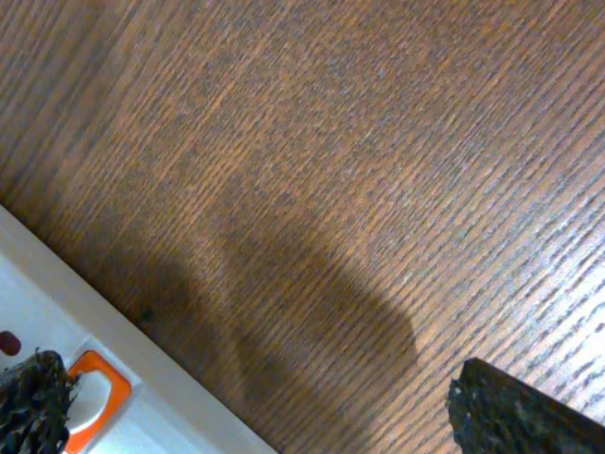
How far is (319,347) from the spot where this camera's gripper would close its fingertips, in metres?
0.025

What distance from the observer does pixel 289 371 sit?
117 mm

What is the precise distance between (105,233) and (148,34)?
0.195 ft

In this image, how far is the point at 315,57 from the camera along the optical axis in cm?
11.0

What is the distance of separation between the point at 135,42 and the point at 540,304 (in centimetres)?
13.2

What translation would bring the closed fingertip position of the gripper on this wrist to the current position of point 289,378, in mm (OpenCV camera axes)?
(5, 9, 23)

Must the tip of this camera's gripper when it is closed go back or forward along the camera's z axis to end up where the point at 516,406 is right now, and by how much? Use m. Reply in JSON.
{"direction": "back", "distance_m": 0.018}

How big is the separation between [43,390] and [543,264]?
0.123 meters

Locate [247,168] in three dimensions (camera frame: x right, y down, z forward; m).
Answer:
(-0.016, -0.016, 0.114)

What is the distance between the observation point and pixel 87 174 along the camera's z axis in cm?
11.7

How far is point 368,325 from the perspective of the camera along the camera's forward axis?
0.377ft

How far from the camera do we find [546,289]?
0.111m

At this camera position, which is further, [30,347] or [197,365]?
[197,365]

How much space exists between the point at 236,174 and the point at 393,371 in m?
0.070

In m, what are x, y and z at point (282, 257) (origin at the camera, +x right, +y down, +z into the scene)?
(-0.006, 0.009, 0.115)

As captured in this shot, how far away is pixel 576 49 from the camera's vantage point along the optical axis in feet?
0.348

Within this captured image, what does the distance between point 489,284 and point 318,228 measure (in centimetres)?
4.7

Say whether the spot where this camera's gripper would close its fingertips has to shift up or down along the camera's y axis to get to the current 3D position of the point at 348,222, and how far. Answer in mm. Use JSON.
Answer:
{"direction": "up", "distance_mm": 36}

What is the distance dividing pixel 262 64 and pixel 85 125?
56mm

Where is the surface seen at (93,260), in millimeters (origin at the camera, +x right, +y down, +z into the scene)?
(-63, 10, 119)

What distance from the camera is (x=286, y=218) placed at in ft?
0.375

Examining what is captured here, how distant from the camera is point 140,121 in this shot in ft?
0.377

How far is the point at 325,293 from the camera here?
0.377 ft
